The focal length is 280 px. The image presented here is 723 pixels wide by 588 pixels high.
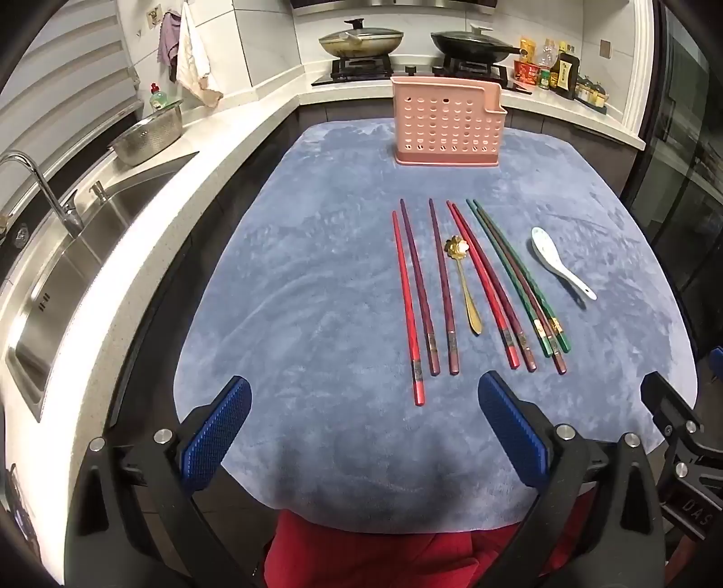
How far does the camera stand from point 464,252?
0.957 ft

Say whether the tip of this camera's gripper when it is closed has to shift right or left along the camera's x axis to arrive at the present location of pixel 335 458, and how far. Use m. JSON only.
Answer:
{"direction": "left", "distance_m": 0.021}

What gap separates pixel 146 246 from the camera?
27.4cm

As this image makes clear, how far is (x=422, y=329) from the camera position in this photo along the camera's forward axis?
0.25m

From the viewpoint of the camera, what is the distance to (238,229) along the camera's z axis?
0.37m

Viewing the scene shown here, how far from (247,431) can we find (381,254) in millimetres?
229

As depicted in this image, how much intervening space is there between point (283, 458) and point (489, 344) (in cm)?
20.8

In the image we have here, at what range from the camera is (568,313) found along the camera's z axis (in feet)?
0.79

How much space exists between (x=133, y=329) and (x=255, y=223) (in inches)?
8.88

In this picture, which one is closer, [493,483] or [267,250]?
[493,483]

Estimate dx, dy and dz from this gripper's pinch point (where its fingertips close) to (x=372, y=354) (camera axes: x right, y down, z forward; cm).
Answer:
(0.9, 1.9, 11.3)

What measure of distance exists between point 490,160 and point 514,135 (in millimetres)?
209

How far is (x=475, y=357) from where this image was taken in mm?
231

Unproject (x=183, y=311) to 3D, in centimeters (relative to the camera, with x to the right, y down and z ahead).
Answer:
(-25.2, 2.6, 33.4)

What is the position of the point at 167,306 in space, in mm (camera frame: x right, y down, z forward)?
(-255, 17, 300)

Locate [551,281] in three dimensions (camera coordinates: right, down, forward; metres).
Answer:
(0.218, -0.014, 0.266)

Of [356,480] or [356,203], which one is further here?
[356,203]

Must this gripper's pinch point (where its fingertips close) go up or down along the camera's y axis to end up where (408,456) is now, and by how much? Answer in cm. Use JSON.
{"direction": "down", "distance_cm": 9.2}

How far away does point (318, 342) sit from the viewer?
10.03 inches

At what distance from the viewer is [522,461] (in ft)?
0.21

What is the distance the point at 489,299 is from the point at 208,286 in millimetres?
328

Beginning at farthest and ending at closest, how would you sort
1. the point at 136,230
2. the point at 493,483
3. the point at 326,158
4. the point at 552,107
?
1. the point at 552,107
2. the point at 326,158
3. the point at 136,230
4. the point at 493,483

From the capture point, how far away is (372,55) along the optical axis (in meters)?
0.74

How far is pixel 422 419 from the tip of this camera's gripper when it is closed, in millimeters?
111

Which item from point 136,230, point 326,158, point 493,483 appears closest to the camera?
point 493,483

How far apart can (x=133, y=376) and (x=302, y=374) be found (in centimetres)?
21.4
